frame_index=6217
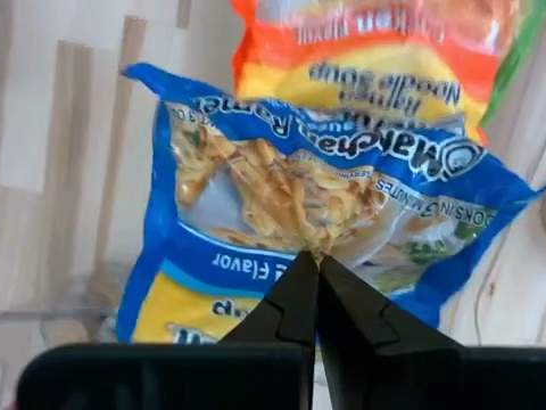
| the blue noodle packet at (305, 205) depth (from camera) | 4.6 inches |
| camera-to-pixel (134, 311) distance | 5.3 inches |
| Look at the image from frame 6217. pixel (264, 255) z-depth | 4.9 inches |
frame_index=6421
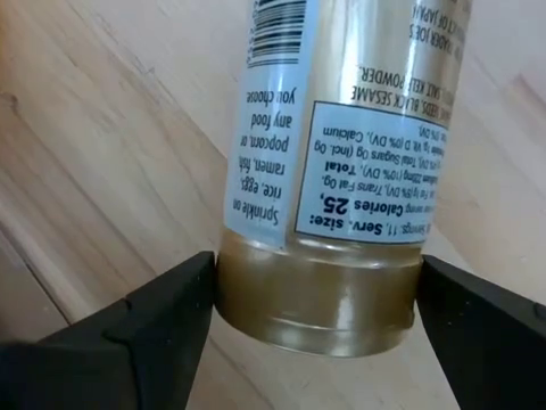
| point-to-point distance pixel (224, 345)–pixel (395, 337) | 3.0 inches |
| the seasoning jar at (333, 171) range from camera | 3.2 inches |
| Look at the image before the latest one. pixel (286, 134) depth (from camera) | 4.9 inches |
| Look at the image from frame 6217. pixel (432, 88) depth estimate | 5.9 inches |
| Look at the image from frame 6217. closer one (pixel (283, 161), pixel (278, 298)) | Pixel (278, 298) |
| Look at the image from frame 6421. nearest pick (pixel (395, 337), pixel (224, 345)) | Pixel (395, 337) |
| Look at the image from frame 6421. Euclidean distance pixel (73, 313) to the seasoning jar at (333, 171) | 5.2 inches |
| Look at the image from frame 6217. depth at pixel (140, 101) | 10.6 inches |
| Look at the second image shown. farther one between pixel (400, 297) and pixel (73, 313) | Pixel (73, 313) |
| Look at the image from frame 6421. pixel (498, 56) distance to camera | 4.6 inches |
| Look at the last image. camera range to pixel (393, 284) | 3.4 inches |
